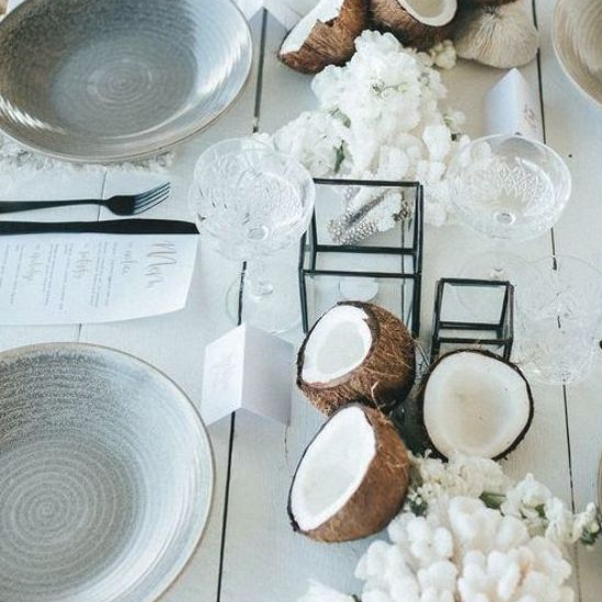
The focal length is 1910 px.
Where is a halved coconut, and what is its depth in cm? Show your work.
Location: (349, 477)
Edge pixels: (317, 540), (383, 415)
Size in the image = sqrt((383 - 317)^2 + (540 - 415)^2) = 141 px
True size: about 10.7 cm
Distance from the camera = focal length * true size / size in the image = 1910 * 10.7 / 141 = 144.9 cm
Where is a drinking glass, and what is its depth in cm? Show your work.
Location: (256, 222)
Edge pixels: (237, 138), (284, 330)
Size in the image = sqrt((284 - 237)^2 + (330 - 138)^2) = 198 px
True size: about 16.5 cm
Distance from the camera = focal length * true size / size in the image = 1910 * 16.5 / 198 = 159.2 cm
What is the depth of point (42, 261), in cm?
163.5
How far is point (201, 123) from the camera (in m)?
1.69
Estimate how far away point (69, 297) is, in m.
1.61
